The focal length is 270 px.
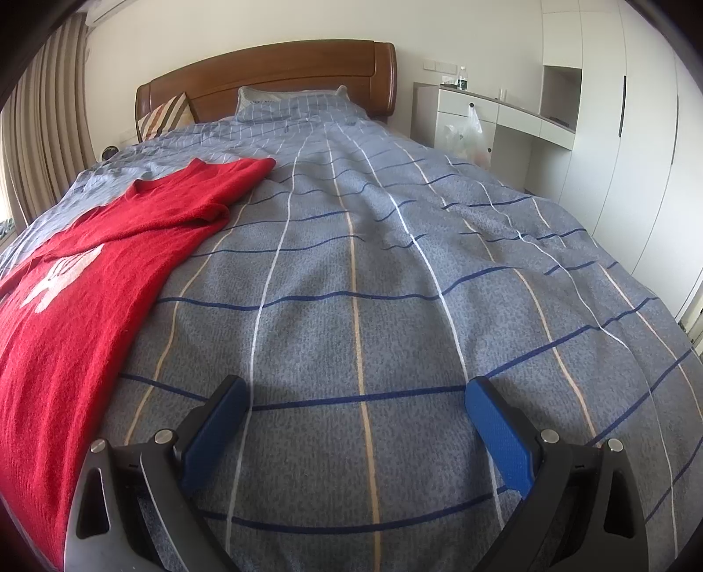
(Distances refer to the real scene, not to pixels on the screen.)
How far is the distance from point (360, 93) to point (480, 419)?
5.847 ft

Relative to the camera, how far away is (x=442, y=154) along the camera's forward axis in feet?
0.98

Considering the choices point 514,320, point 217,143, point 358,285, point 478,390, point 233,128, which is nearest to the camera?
point 478,390

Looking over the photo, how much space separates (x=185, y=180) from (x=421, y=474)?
409 millimetres

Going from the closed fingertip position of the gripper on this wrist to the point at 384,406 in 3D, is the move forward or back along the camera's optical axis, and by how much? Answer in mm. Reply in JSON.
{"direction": "back", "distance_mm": 40}

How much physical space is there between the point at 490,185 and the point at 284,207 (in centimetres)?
19.9

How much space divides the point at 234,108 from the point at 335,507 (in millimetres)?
1847

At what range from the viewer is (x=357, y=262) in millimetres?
148

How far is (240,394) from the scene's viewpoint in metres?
0.09

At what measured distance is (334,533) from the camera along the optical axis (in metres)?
0.06

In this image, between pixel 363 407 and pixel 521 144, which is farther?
pixel 521 144

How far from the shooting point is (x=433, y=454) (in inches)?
3.00

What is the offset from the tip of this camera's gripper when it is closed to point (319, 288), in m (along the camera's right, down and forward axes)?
(-0.018, -0.043, 0.004)

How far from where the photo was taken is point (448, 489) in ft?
0.22

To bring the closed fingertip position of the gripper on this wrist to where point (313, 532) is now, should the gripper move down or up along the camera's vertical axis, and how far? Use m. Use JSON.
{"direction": "down", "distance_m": 0.029}

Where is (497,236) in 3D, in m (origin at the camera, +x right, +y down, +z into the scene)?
(0.105, -0.048, 0.175)

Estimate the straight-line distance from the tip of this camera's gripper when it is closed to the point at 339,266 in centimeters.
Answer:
5.9

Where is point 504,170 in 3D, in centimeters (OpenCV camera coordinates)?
(123.3, -108.5, 179.0)

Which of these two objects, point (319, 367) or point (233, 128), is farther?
point (233, 128)

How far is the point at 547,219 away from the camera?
190mm

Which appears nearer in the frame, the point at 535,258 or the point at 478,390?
the point at 478,390

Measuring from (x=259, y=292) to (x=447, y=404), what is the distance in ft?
0.33

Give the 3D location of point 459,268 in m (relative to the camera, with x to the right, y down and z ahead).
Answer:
(0.058, -0.019, 0.141)

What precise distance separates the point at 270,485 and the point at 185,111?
6.432 feet

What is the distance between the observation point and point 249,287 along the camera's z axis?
0.13m

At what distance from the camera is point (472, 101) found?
109.3 cm

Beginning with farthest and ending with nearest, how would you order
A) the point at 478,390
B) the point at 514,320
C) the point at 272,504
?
the point at 514,320, the point at 478,390, the point at 272,504
